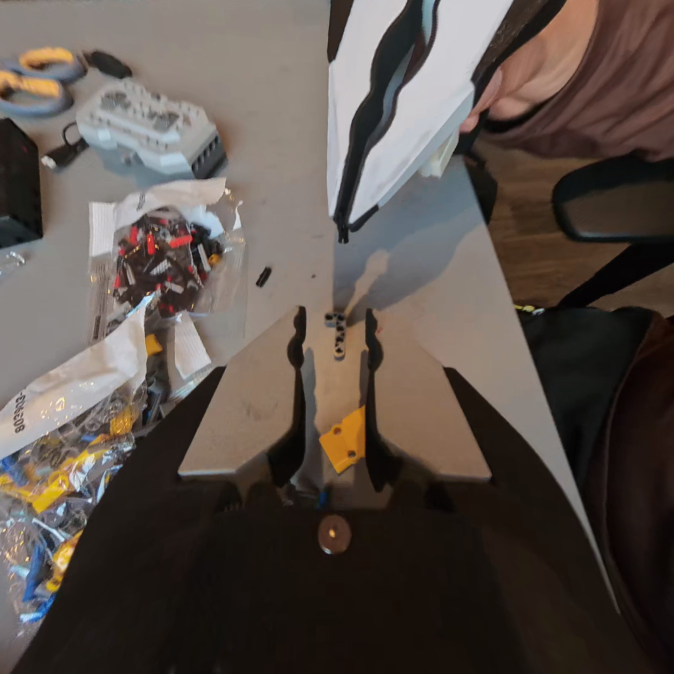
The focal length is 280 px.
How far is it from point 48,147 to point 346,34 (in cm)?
29.1

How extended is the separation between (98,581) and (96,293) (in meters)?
0.217

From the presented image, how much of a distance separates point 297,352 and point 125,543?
69 mm

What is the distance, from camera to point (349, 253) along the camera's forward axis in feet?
0.722

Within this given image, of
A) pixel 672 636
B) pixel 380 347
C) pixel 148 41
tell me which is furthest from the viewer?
pixel 148 41

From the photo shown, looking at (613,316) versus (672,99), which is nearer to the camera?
(672,99)

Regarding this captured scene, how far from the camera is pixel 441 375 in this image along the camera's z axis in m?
0.091

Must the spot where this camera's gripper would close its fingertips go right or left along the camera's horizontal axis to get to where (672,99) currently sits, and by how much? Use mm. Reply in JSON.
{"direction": "right", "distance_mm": 205}

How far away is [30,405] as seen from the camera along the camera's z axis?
153 mm

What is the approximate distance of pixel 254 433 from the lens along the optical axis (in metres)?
0.072

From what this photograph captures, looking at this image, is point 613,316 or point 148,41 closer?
point 613,316

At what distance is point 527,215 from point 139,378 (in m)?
1.340

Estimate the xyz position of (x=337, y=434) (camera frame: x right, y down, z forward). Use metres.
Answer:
(0.001, 0.060, 0.174)

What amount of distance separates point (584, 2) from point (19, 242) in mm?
386

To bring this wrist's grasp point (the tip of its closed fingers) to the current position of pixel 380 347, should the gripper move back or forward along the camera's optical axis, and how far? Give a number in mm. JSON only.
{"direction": "back", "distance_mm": 49}

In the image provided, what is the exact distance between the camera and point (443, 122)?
10.6cm

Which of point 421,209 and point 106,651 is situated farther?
point 421,209

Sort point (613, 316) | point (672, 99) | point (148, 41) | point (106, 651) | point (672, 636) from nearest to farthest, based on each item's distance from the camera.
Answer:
1. point (106, 651)
2. point (672, 99)
3. point (672, 636)
4. point (613, 316)
5. point (148, 41)

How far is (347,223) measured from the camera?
12.6 centimetres

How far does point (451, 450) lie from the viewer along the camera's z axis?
0.068 metres

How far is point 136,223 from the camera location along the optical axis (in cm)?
20.6

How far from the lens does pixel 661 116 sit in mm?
179

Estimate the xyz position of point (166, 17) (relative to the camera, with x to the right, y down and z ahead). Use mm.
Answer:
(-188, -353, 312)

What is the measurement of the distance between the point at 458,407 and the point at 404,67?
16.2 cm

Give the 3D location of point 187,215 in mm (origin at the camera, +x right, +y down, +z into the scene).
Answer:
(-114, -93, 215)

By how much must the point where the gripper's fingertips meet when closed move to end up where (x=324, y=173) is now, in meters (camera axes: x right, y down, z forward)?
(-0.011, -0.127, 0.093)

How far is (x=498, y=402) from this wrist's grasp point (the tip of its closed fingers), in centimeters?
12.6
